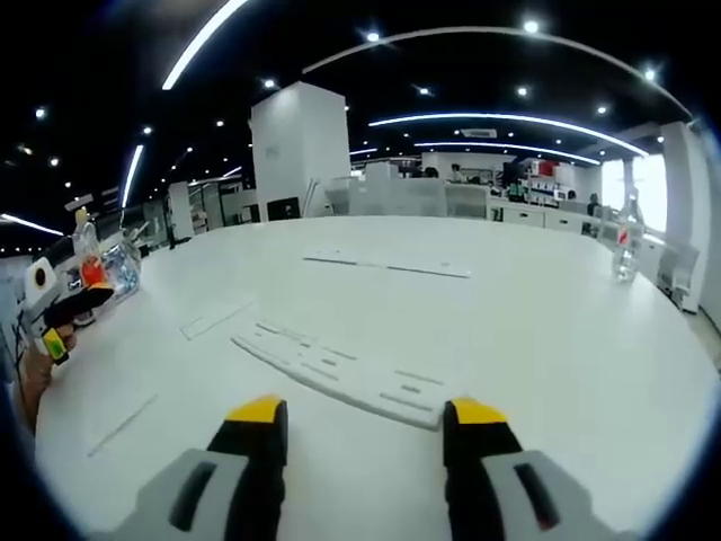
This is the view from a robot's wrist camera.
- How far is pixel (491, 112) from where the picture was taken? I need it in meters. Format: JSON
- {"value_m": 3.024}
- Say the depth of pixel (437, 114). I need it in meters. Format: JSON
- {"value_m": 3.489}
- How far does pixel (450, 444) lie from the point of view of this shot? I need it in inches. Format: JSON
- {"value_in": 3.0}
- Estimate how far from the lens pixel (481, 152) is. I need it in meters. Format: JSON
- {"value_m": 4.819}
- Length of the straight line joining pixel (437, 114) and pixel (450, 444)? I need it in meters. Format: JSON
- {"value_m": 5.034}
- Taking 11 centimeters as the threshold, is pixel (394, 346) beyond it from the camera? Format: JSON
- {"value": true}
